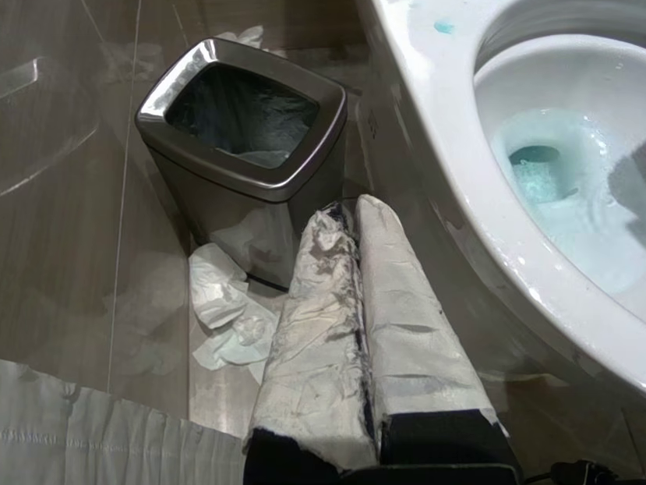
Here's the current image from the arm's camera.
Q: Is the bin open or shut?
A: open
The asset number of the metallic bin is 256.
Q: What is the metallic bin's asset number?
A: 256
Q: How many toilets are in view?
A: There is one toilet.
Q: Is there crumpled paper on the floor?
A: Yes, there is crumpled paper on the floor.
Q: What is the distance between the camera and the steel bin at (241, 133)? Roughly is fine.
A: 74 cm
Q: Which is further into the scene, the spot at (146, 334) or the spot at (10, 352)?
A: The spot at (146, 334)
